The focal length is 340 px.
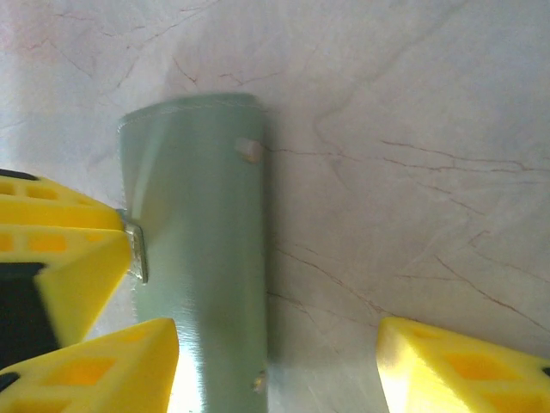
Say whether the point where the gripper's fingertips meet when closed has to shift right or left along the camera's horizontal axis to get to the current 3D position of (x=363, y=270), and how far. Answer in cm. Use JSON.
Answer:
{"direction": "right", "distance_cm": 2.5}

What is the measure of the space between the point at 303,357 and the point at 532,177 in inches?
3.30

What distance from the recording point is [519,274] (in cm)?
7.2

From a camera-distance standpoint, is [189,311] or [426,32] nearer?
[426,32]

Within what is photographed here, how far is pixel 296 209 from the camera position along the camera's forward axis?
0.350 feet

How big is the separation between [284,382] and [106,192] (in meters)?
0.13

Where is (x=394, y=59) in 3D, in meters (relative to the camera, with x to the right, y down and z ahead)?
(0.030, -0.036, 0.082)

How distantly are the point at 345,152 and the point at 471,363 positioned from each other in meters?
0.06

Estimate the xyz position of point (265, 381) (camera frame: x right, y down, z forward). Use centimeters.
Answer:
(-0.2, 6.0, 11.5)

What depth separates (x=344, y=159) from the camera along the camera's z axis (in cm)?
9.4

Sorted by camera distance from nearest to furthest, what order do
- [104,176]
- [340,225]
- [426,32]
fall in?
[426,32], [340,225], [104,176]

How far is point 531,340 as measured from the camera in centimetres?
7.3

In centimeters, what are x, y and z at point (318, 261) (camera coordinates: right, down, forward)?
(1.5, 1.6, 10.4)

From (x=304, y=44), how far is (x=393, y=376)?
92 millimetres

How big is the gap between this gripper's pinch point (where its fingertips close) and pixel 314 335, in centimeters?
2.1

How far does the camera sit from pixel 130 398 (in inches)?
2.59

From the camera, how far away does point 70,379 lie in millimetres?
71

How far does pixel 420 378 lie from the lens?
0.07 metres

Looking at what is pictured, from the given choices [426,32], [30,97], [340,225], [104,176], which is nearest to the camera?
[426,32]

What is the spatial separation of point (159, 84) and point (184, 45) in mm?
22

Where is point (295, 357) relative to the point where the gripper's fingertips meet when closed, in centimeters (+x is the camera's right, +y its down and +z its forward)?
(0.7, 1.6, 2.3)

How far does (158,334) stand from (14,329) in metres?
0.04

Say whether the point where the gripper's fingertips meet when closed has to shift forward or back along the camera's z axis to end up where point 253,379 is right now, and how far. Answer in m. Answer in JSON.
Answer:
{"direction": "forward", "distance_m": 0.018}

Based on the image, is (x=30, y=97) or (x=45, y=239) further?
(x=30, y=97)

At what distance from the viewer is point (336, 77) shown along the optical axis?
0.303 feet

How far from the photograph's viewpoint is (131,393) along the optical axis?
0.07 meters

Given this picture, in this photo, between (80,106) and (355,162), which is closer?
(355,162)
